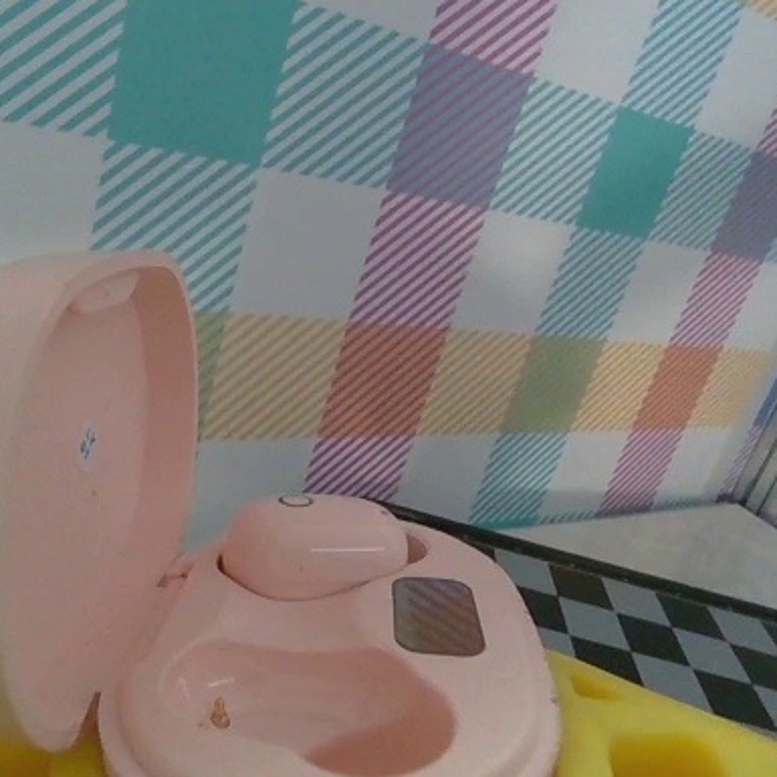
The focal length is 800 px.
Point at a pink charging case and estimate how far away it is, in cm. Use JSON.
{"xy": [354, 735], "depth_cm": 6.5}
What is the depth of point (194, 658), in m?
0.073
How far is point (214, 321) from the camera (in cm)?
47.7
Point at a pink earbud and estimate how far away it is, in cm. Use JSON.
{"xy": [295, 547], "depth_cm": 8.5}
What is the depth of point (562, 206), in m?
0.574
